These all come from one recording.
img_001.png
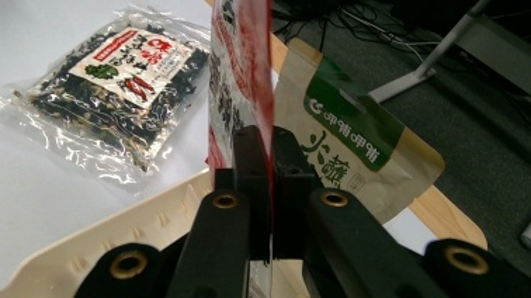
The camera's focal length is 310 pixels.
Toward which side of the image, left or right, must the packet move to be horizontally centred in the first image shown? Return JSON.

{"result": "left"}

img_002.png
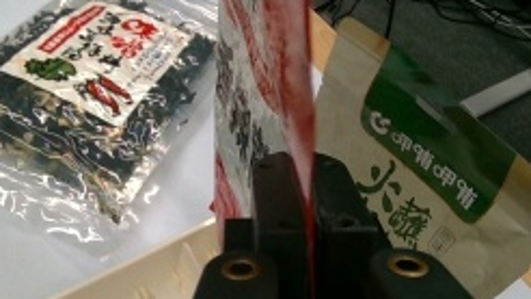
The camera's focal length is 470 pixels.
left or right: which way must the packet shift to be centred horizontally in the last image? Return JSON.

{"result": "left"}

